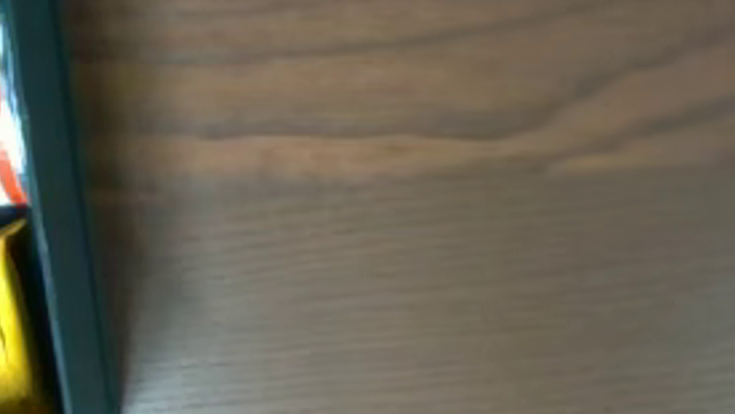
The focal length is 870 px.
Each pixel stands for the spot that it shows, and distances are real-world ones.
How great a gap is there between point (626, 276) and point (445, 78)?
0.332ft

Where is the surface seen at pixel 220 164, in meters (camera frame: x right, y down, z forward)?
(-0.053, -0.015, 0.305)

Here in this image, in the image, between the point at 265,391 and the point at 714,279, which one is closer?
the point at 265,391

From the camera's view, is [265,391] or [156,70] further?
[265,391]

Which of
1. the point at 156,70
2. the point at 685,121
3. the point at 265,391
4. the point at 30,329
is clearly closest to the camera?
the point at 30,329

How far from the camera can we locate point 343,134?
313 millimetres

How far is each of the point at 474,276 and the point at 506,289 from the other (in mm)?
13

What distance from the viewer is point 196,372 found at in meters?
0.311

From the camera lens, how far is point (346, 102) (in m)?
0.312

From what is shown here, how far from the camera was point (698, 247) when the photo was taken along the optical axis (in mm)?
347

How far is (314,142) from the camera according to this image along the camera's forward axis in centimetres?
31.1

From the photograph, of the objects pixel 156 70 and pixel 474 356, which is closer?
pixel 156 70

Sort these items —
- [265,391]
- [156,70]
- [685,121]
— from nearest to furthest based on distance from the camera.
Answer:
[156,70] < [265,391] < [685,121]

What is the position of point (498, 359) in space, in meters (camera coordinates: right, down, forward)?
(0.047, 0.056, 0.335)

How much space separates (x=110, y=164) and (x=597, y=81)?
0.583ft

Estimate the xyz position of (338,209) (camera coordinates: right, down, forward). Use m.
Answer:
(-0.012, 0.001, 0.316)

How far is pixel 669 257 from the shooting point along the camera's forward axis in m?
0.345

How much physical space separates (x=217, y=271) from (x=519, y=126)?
121 millimetres

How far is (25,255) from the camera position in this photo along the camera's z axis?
0.286 meters

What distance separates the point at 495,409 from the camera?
0.337 m

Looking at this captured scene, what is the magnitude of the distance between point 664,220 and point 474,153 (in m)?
0.077

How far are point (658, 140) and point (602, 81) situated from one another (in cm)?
3.1

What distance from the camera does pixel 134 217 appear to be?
300 mm
